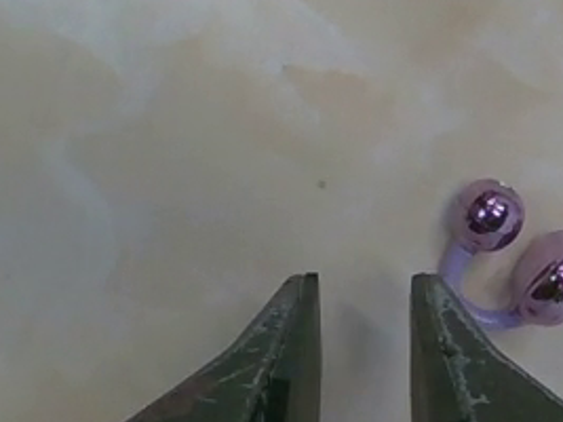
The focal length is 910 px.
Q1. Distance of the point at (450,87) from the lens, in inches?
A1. Around 6.4 inches.

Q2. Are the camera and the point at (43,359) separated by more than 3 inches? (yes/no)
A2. Yes.

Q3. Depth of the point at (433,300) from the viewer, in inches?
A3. Around 5.4 inches.

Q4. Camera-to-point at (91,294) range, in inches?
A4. Around 6.2 inches.

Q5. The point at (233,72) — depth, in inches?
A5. Around 6.1 inches.

